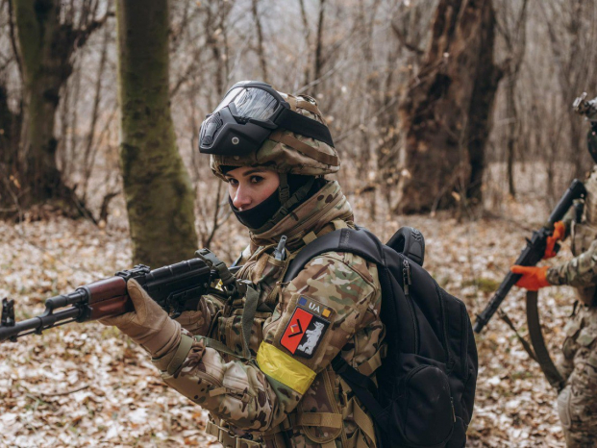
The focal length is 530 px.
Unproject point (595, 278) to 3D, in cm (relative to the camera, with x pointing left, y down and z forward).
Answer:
(-220, 40, 398)

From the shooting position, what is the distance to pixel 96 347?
5247 millimetres

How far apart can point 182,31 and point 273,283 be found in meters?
9.01

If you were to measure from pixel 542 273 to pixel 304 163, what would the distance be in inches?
119

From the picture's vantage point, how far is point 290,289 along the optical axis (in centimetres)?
192

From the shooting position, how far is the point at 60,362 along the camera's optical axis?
487 cm

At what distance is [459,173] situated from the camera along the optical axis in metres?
11.5

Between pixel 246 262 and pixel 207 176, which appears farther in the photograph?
pixel 207 176

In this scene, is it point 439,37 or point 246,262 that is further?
point 439,37

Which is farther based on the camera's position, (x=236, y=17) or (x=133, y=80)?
(x=236, y=17)

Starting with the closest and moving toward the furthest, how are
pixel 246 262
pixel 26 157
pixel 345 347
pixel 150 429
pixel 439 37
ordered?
pixel 345 347 → pixel 246 262 → pixel 150 429 → pixel 26 157 → pixel 439 37

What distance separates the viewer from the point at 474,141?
39.9 feet

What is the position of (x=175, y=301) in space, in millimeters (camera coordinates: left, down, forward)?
(491, 309, 2118)

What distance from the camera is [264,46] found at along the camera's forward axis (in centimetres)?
1138

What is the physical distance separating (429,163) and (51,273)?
8.37 metres

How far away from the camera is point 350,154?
34.7 feet

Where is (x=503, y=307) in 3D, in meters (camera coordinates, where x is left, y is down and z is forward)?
(-2.83, 1.15, 7.41)

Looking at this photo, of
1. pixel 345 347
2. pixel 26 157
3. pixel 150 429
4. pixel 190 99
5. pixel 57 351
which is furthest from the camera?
pixel 26 157

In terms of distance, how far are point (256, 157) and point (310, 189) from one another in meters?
0.28

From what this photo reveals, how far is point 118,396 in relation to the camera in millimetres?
4557

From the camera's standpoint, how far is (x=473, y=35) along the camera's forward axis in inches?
451

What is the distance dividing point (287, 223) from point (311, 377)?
61 cm

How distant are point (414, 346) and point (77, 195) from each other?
10.2 m
